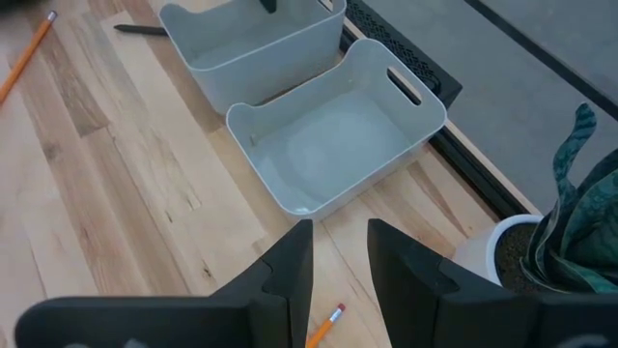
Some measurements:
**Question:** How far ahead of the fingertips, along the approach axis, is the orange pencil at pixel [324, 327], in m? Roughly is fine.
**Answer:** ~0.14 m

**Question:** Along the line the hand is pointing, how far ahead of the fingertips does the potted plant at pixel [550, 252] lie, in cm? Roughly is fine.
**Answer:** ~9 cm

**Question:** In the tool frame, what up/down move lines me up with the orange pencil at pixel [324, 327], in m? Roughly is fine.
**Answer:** 0.19 m down

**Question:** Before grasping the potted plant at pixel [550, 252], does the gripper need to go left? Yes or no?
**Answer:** no

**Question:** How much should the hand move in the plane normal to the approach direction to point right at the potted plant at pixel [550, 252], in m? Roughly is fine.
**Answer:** 0.16 m right and 0.07 m down

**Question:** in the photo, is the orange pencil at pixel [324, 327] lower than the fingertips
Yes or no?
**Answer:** yes

